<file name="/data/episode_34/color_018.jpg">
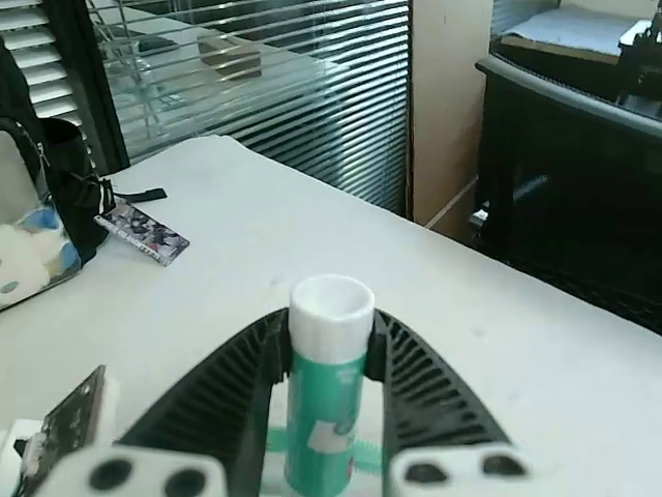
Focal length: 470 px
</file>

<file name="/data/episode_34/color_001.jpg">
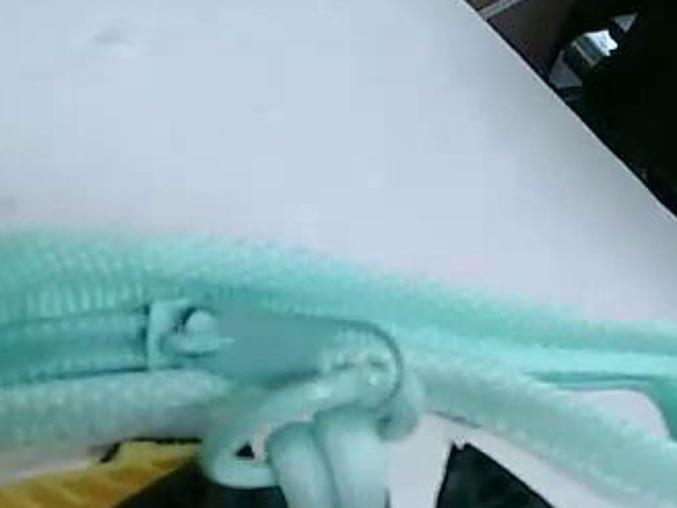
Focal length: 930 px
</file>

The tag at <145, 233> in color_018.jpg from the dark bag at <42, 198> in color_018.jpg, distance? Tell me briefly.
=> Around 116mm, point to point.
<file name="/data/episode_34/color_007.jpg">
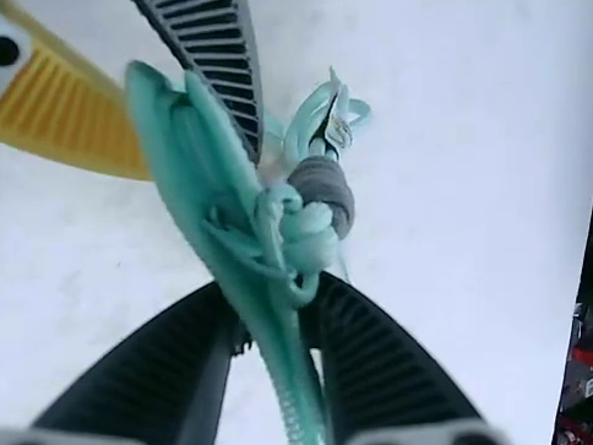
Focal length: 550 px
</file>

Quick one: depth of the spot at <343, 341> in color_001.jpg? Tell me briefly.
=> 116mm from the camera.
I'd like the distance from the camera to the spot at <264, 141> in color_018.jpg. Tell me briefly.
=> It's roughly 1005mm from the lens.
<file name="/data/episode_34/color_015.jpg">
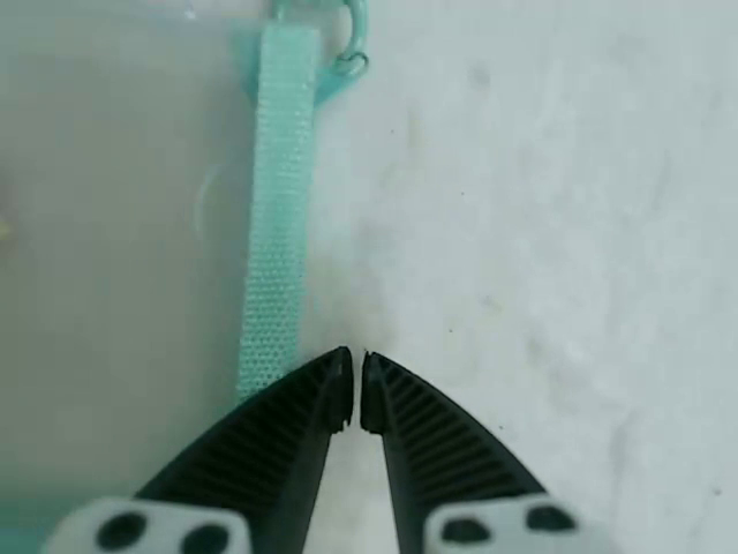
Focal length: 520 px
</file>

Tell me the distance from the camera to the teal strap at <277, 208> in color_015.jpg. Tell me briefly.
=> It's roughly 123mm from the lens.
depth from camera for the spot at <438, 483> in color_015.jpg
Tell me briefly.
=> About 90mm from the camera.
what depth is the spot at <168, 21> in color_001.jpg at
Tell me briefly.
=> I'd say 431mm.
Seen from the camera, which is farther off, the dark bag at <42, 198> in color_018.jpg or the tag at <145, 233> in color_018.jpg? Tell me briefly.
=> The tag is further away.
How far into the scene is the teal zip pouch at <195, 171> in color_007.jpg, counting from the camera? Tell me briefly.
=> Around 115mm.
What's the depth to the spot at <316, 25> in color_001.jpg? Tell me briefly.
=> Looks like 464mm.
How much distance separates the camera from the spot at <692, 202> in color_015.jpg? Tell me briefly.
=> Close to 147mm.
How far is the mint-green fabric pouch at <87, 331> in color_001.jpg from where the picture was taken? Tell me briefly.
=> Roughly 111mm from the viewpoint.
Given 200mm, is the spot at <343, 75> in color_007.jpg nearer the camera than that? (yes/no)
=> no
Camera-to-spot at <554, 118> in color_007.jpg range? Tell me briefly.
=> That's 422mm.
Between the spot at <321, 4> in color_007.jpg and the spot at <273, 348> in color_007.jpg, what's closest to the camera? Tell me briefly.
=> That would be the spot at <273, 348> in color_007.jpg.
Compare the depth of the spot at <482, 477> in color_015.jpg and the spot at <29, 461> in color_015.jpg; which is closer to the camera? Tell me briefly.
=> The closer one is the spot at <482, 477> in color_015.jpg.
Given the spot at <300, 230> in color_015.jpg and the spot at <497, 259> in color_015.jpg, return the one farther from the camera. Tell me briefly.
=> The spot at <497, 259> in color_015.jpg.
